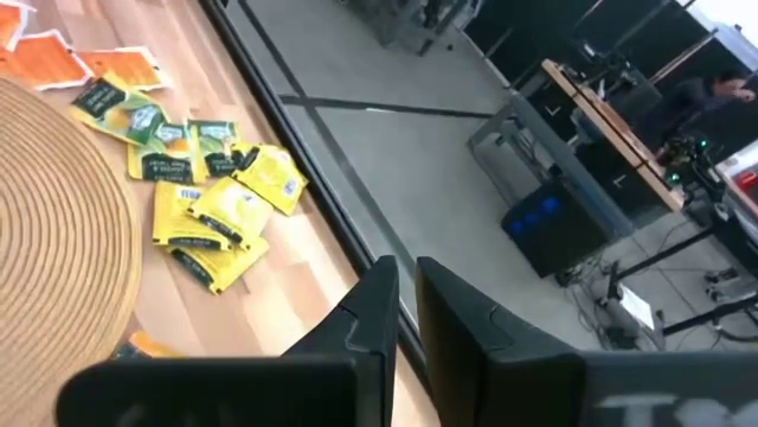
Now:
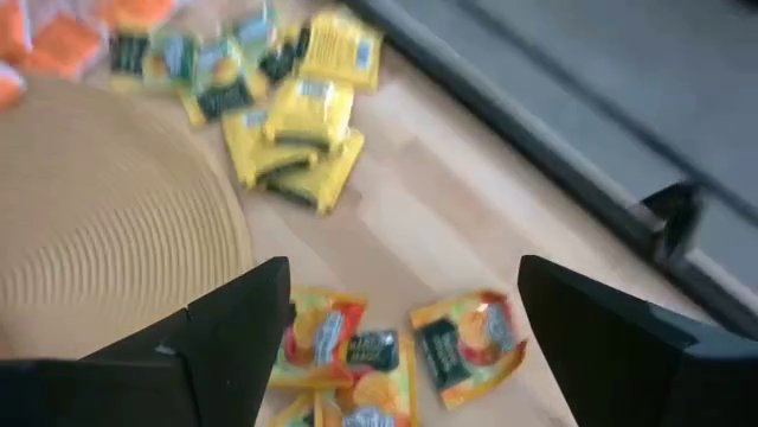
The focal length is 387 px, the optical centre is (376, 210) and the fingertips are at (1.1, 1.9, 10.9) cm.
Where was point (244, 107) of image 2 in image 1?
[182, 182]
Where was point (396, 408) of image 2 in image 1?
out of view
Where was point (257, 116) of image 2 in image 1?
[190, 193]
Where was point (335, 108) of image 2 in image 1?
[255, 215]
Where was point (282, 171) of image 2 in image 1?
[195, 242]
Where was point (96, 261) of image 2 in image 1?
out of view
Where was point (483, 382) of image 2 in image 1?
out of view
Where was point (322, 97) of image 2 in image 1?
[248, 203]
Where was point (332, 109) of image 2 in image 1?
[252, 215]
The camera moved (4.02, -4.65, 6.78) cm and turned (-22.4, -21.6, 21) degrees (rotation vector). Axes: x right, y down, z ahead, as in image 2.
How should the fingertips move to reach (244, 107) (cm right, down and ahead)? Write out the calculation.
Same point in image 1: (182, 182)
Lens distortion: small
With the camera's turn undone = (182, 182) rotated by (22.4, 21.6, -21) degrees = (308, 78)
Shift in x = 308 - 244 = 64 px
Pixels from centre = 308 - 376 = -68 px
Depth = (focal length × move right - pixels from centre × move ahead) / shift = (387 × 4.02 - (-68) × 6.78) / 64 = (1555.74 - (-461.04)) / 64 = 2016.78 / 64 = 31.5 cm
Right of the camera = (x - centre x) × depth / focal length = (244 - 376) × 31.5 / 387 = -10.7 cm
Down from the camera = (y - centre y) × depth / focal length = (107 - 210) × 31.5 / 387 = -8.4 cm
Offset = (right, down, depth) - fingertips = (-10.7, -8.4, 31.5) - (1.1, 1.9, 10.9) = (-11.8, -10.3, 20.6) cm
Is that point where the fingertips would close? no
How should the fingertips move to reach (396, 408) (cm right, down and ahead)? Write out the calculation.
Same point in image 1: out of view, so can't triangulate
Depth ≈ 23.6 cm
Right of the camera = (x - centre x) × depth / focal length = (396 - 376) × 23.6 / 387 = 1.2 cm
Down from the camera = (y - centre y) × depth / focal length = (408 - 210) × 23.6 / 387 = 12.1 cm
Offset = (right, down, depth) - fingertips = (1.2, 12.1, 23.6) - (1.1, 1.9, 10.9) = (0.1, 10.2, 12.7) cm
Is that point where the fingertips would close? no
